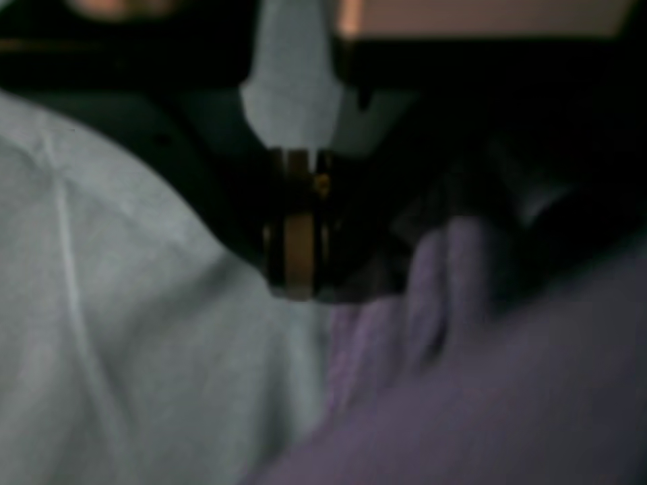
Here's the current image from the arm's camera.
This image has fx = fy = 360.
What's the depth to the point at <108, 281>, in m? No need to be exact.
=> About 0.11 m.
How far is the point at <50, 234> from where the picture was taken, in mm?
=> Somewhere near 109 mm.
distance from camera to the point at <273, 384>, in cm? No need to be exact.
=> About 10 cm.
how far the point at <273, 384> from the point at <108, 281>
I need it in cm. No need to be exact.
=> Roughly 6 cm.
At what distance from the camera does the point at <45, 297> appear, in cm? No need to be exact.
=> About 11 cm from the camera.
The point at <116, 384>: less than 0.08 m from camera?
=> No.
